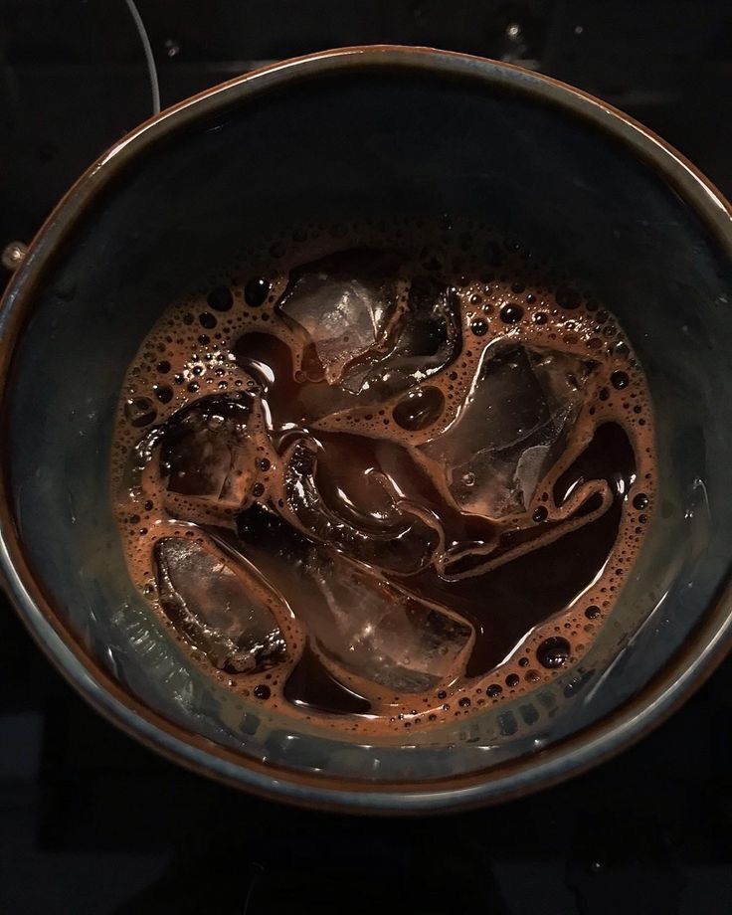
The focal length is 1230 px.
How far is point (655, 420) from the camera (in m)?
0.177
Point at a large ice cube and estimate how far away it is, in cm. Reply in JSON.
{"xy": [358, 611], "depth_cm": 17.9}
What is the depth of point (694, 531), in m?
0.165
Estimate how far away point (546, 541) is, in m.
0.180
